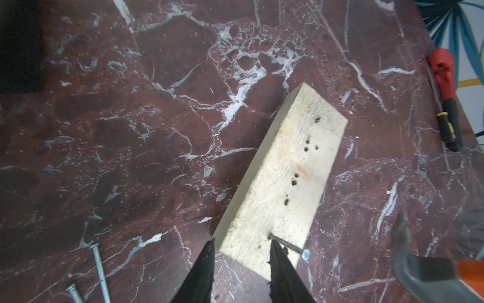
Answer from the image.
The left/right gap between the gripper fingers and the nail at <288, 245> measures five centimetres to the right.
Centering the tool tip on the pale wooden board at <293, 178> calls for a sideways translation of six centimetres to the right.
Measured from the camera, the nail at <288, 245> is seventeen centimetres away.
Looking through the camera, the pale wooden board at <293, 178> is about eighteen centimetres away.
